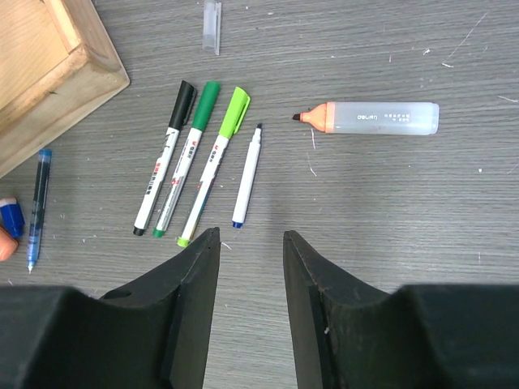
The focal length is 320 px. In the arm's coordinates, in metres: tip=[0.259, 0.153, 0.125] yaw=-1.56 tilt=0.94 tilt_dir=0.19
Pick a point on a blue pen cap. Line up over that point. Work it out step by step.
Blue pen cap: pixel (15, 226)
Where the gripper would land: (285, 226)
Gap right in the image ≈ -0.268 m
Gap up in the image ≈ -0.002 m
Image right, in the arm's axes = (cos(yaw), sin(yaw)) = (cos(-1.56), sin(-1.56)) = (0.011, -1.000)
Image up, in the arm's axes = (-sin(yaw), cos(yaw)) = (1.000, 0.011)
Move = gap right * image right + gap up * image up = -0.268 * (0.011, -1.000) + (-0.002) * (1.000, 0.011) = (-0.005, 0.268) m
New position = tip + move = (0.259, 0.153) + (-0.005, 0.268) = (0.254, 0.421) m
Distance to move = sqrt((-0.005)^2 + 0.268^2) = 0.268 m
Lined up already (within 0.02 m)? 0.268 >= 0.02, so no
